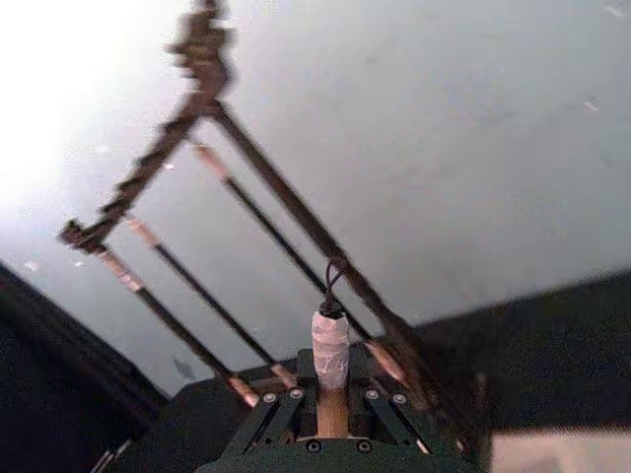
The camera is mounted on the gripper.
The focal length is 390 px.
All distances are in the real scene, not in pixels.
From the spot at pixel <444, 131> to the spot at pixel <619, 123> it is 128mm.
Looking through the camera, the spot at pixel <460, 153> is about 352mm away.
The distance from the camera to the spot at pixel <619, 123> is 291mm.
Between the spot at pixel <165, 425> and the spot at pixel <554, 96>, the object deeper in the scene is the spot at pixel <165, 425>.
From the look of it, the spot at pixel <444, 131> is 347mm from the camera.
